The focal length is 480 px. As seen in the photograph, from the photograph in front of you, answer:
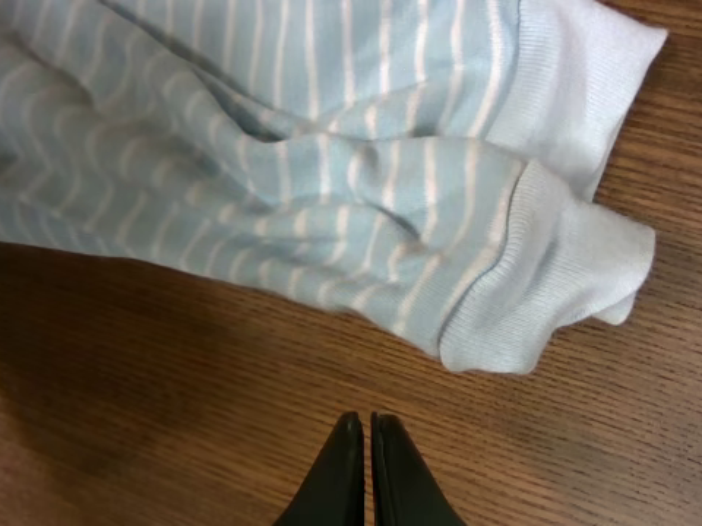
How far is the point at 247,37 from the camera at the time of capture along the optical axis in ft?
0.458

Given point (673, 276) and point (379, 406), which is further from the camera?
point (379, 406)

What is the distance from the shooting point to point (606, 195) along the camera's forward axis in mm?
120

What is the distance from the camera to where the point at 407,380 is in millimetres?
143

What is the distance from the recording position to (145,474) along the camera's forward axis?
0.175 meters

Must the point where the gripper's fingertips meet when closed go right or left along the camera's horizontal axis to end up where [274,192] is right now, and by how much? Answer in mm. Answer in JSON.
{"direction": "left", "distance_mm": 28}

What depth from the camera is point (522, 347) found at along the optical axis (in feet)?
0.362

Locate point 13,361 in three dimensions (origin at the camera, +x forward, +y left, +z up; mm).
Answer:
(183, 125, -37)

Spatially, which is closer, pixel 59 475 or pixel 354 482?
pixel 354 482

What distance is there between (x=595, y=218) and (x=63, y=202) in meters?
0.161

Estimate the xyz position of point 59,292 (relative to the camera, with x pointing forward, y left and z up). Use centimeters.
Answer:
(17.3, 10.3, -1.1)

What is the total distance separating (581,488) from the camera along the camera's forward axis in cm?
13.4

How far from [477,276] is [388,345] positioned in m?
0.044

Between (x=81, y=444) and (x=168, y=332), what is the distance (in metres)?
0.062

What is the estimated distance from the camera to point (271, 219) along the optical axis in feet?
0.464

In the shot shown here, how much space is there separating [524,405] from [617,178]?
0.068 m

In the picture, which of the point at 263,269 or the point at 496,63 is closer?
the point at 496,63

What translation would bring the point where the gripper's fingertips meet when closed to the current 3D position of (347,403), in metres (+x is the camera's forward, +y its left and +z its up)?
(0.055, 0.006, -0.010)

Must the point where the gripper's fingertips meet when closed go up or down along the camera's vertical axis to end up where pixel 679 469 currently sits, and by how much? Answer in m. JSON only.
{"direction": "down", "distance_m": 0.023}

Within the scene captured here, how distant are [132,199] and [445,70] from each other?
104 millimetres

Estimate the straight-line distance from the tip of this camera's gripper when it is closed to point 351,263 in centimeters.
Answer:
5.2

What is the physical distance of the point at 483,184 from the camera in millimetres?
113

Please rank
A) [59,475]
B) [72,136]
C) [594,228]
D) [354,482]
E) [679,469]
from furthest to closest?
[59,475], [72,136], [679,469], [594,228], [354,482]

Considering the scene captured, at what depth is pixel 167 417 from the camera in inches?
6.63

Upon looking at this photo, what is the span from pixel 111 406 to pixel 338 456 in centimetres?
13.4

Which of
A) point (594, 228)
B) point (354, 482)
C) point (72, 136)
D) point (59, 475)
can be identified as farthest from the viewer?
point (59, 475)

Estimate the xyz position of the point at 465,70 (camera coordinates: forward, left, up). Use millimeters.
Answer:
(123, -30, 51)
